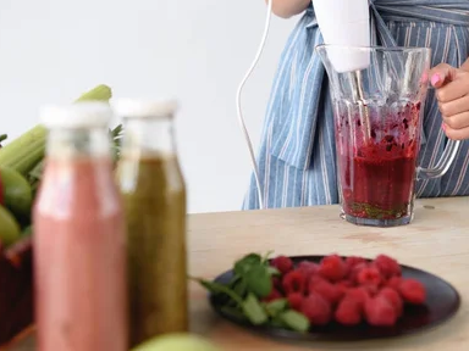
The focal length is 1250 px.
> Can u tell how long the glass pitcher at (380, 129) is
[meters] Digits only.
0.22
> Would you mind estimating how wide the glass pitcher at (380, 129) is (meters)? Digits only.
0.16
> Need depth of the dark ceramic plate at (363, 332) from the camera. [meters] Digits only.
1.13
